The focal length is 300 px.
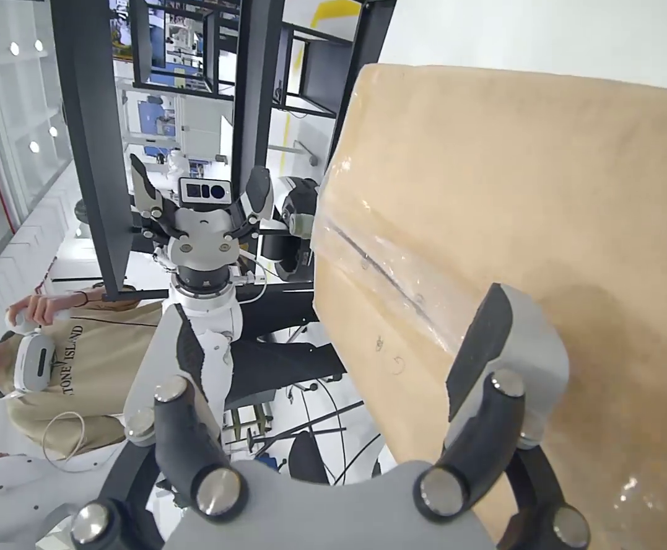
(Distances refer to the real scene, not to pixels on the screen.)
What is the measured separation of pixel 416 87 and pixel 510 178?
90 millimetres

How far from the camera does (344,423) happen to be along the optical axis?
168.2 cm

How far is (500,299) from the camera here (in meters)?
0.086

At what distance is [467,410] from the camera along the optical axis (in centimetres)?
7.1

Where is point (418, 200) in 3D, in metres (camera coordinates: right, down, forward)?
(0.051, -0.043, 0.180)

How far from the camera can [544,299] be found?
0.371 ft

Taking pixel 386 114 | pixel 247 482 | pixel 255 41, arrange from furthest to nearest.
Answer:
pixel 255 41 → pixel 386 114 → pixel 247 482

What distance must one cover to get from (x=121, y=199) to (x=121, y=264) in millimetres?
166

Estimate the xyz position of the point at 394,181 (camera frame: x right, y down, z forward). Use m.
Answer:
(0.041, -0.062, 0.200)

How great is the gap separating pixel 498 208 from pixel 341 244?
0.477 feet

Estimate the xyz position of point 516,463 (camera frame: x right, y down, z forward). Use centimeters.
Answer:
(4.8, 5.0, 7.5)

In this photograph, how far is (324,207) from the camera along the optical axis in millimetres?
282

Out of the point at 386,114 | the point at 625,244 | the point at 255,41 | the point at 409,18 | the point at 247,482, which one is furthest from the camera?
the point at 255,41

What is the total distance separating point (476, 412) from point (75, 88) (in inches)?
28.28

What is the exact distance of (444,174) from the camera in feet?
0.522

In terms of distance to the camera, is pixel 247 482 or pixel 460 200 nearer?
pixel 247 482

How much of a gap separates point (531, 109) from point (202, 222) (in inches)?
11.99

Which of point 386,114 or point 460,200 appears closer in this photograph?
point 460,200

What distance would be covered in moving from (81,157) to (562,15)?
2.393 ft

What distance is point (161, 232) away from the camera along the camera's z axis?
1.008 ft

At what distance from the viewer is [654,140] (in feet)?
0.258

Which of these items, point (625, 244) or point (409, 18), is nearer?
point (625, 244)

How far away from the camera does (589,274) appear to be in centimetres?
9.8
